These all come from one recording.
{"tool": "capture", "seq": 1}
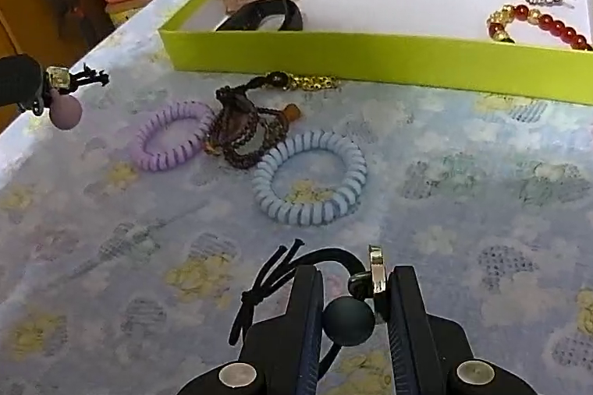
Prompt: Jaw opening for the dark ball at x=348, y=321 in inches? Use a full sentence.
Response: The real width of the dark ball at x=348, y=321 is roughly 0.5 inches.

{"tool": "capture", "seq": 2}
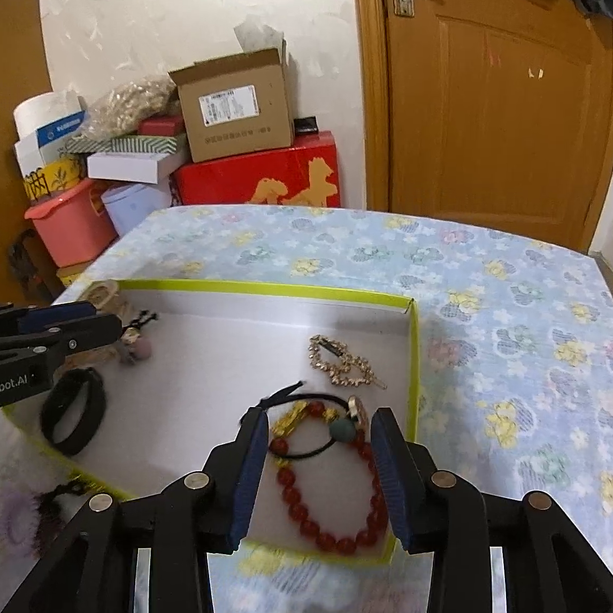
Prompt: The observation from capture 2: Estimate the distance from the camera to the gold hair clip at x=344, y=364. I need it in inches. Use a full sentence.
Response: Measured from the camera, the gold hair clip at x=344, y=364 is 7.7 inches away.

